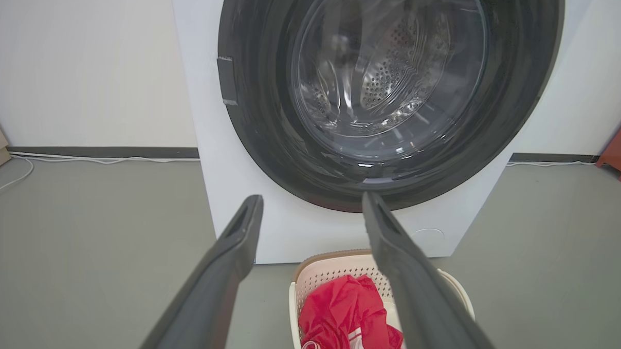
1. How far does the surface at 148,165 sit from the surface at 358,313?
Straight line: 82.2 cm.
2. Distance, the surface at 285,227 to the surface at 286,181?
I'd say 14.6 cm.
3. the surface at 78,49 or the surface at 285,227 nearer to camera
It looks like the surface at 285,227 is nearer.
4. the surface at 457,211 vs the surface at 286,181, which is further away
The farther one is the surface at 457,211.
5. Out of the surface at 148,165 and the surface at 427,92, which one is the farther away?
the surface at 148,165
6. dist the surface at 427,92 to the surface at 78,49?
88.6 cm or so.
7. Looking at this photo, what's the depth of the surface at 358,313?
Approximately 46.1 cm.
